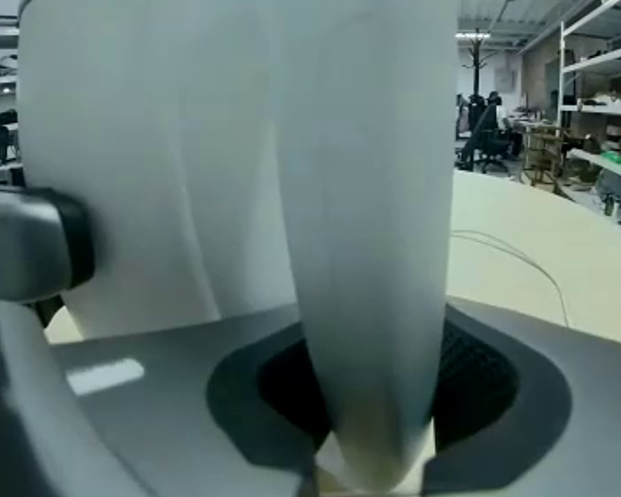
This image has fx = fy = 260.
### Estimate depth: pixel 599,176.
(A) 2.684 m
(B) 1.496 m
(B)

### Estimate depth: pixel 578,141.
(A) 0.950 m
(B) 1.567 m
(B)

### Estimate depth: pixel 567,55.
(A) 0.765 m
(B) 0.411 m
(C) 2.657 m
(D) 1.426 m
(D)

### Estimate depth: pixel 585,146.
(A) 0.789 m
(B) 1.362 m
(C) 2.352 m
(B)

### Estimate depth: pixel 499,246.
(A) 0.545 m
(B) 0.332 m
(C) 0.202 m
(B)

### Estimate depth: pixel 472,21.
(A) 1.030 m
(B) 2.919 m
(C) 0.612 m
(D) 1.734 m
(B)

